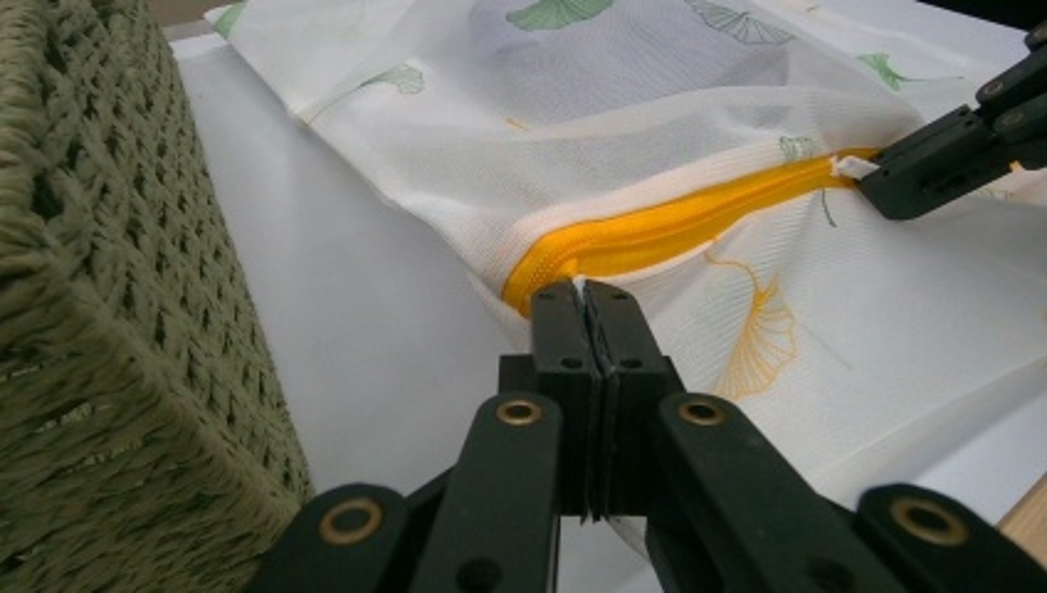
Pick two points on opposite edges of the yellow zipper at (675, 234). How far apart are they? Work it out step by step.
True size: about 1.7 cm
Endpoints: (663, 203), (683, 254)
Apparent size = sqrt((683 - 663)^2 + (254 - 203)^2) = 55 px
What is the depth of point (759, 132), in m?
0.185
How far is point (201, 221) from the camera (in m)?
0.181
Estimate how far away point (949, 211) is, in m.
0.220
